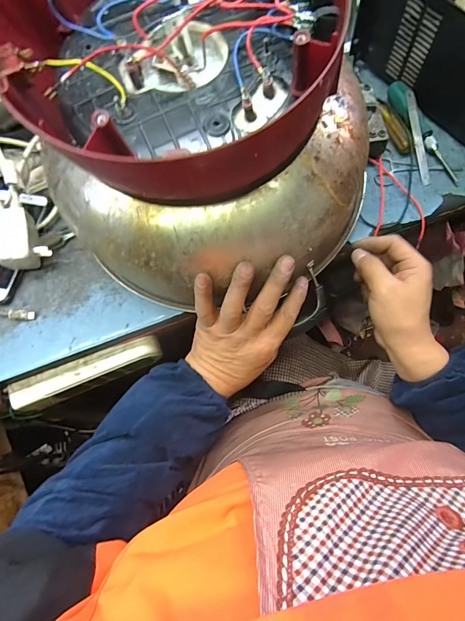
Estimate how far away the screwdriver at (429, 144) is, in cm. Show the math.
Edge pixels: (402, 82), (455, 185)
True size across the line of sight ≈ 16.5 cm
Size in the image = √((455 - 402)² + (185 - 82)²) = 116 px
Focal length ≈ 350 px
Distance = focal length · true size / size in the image = 350 · 16.5 / 116 = 49.8 cm
